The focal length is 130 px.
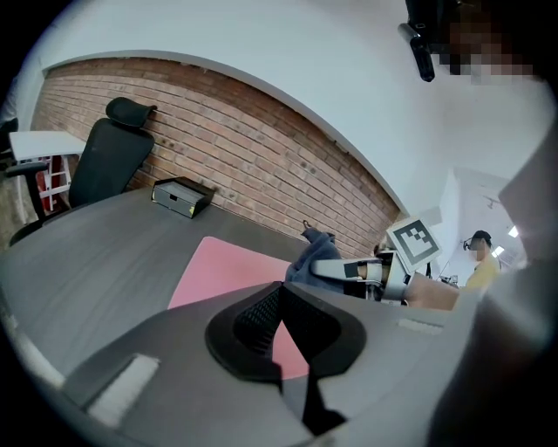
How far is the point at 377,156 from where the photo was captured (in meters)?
0.680

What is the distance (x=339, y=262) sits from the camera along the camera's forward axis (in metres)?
0.181

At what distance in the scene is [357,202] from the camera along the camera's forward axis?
92.8 cm

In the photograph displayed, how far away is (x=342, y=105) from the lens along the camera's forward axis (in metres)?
0.533

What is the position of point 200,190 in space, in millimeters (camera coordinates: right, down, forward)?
(-391, -141, 576)

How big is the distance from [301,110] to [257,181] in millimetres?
450

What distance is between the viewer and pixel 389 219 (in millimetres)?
1092

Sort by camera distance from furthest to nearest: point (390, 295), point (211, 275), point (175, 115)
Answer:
1. point (175, 115)
2. point (211, 275)
3. point (390, 295)

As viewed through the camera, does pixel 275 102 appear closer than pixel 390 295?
No

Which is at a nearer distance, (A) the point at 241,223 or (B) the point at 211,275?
(B) the point at 211,275

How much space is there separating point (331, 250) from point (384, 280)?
0.312 feet

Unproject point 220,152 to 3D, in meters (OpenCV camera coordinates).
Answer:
(-0.328, -0.363, 0.628)

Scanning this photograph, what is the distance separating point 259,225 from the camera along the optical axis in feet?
2.560

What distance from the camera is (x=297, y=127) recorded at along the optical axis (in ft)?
2.170

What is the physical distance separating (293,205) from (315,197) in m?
0.155

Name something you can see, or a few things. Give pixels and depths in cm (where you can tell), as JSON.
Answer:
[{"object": "cloth", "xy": [313, 257], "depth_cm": 21.2}, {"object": "black office chair", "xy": [108, 157]}, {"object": "black box", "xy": [180, 196], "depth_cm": 43.7}]

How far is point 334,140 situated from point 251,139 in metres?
0.511

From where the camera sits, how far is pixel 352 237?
1.038 metres
